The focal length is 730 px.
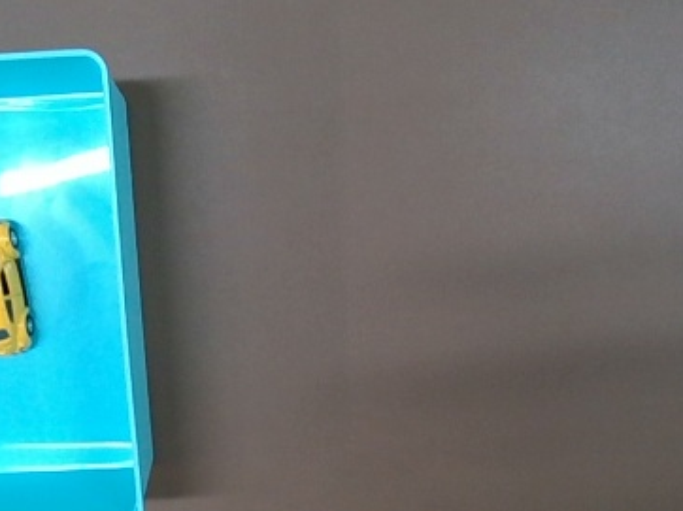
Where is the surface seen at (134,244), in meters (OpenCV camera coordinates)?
(-0.158, -0.009, 0.550)

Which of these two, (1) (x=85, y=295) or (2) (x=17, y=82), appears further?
(1) (x=85, y=295)

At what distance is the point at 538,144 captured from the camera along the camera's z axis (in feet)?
1.934

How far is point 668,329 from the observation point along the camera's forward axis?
2.003 feet

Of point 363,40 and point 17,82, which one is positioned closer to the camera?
point 17,82

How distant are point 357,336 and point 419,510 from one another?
6.24 inches

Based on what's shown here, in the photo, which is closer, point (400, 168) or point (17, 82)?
point (17, 82)

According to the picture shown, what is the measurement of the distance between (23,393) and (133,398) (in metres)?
0.144

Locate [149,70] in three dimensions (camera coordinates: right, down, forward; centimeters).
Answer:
(-14.5, -13.9, 55.7)

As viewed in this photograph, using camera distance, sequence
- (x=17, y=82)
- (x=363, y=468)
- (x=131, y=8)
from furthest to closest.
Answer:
1. (x=363, y=468)
2. (x=131, y=8)
3. (x=17, y=82)

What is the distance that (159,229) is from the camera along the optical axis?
567mm

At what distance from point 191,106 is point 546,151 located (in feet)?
0.900

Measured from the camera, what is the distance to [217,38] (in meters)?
0.560

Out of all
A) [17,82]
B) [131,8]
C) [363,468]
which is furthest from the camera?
[363,468]

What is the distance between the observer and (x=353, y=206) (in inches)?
22.81

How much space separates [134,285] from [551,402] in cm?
34.8

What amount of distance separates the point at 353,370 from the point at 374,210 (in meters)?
0.129

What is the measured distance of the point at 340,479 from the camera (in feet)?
1.952

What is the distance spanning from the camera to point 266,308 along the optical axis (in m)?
0.579

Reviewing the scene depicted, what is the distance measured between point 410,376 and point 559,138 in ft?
0.711

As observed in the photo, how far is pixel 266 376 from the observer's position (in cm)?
58.3

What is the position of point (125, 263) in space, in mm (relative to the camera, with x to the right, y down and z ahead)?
(-150, 5, 498)

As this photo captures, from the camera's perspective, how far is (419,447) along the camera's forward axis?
599 mm
